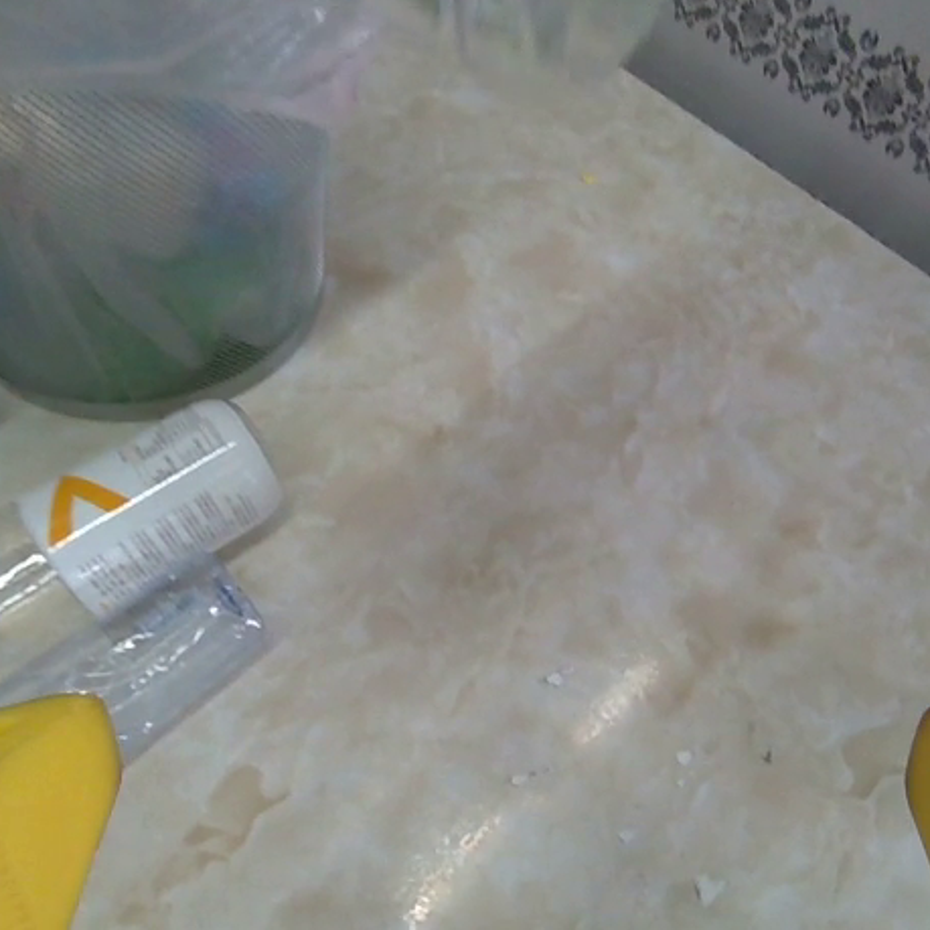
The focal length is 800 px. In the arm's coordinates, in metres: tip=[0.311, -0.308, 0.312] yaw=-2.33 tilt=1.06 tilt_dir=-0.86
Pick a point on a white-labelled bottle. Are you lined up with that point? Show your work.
White-labelled bottle: pixel (126, 515)
Where the gripper would land, going straight down: (392, 918)
Offset right in the image ≈ -0.131 m
Offset up in the image ≈ 0.143 m
Image right, in the arm's axes = (cos(yaw), sin(yaw)) = (cos(-2.33), sin(-2.33)) = (-0.688, -0.725)
Image up, in the arm's axes = (-sin(yaw), cos(yaw)) = (0.725, -0.688)
Move = offset right * image right + offset up * image up = -0.131 * (-0.688, -0.725) + 0.143 * (0.725, -0.688) = (0.194, -0.003) m
New position = tip + move = (0.311, -0.308) + (0.194, -0.003) = (0.505, -0.311) m
Distance to move = sqrt(0.194^2 + (-0.003)^2) = 0.194 m
Lined up (within 0.02 m)? 0.194 >= 0.02, so no
